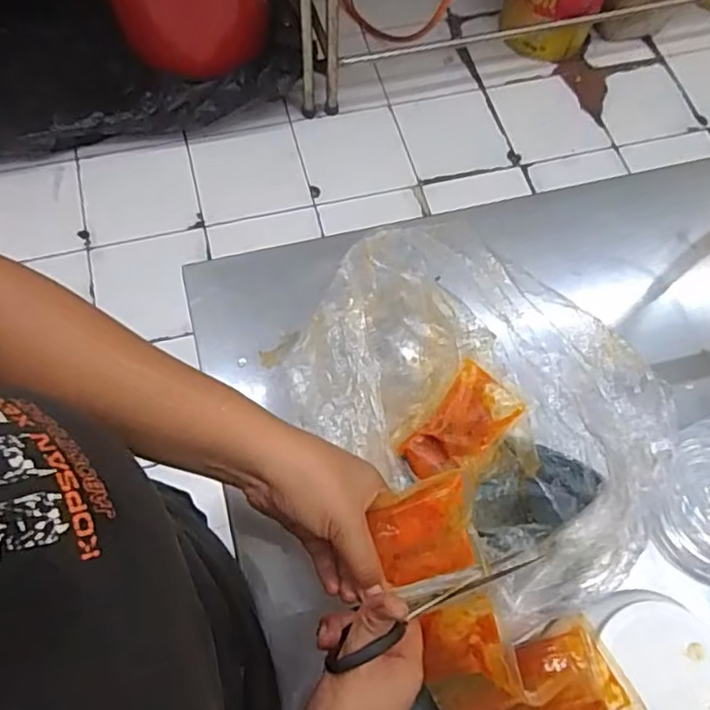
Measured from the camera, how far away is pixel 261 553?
71.3 cm

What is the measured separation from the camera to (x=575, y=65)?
6.664ft

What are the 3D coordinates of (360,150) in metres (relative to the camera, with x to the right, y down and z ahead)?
(0.017, -0.608, 1.869)

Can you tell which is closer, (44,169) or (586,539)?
(586,539)

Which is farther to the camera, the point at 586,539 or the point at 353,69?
the point at 353,69

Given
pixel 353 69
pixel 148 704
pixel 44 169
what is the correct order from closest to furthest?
pixel 148 704
pixel 44 169
pixel 353 69

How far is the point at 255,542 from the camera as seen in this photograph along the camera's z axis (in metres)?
0.72

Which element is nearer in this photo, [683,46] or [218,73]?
[218,73]

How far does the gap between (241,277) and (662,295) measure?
0.44 meters

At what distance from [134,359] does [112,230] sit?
1495mm

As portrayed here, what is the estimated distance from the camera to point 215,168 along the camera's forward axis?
5.788ft

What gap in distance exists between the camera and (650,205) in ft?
2.27

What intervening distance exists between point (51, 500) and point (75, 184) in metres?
1.75

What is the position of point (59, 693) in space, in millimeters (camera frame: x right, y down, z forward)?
(-98, 112, 207)

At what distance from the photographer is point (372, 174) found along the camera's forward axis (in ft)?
6.08

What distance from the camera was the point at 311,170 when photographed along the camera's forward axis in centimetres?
189.9

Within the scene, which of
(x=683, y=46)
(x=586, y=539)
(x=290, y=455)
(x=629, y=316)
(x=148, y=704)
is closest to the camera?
(x=148, y=704)

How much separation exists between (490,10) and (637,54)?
0.52 meters

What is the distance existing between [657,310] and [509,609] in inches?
14.91

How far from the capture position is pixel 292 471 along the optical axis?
375mm

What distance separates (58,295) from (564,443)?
17.21 inches

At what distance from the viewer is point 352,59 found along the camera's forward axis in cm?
180.9

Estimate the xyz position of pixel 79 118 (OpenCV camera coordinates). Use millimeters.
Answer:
(-728, -624, 1655)
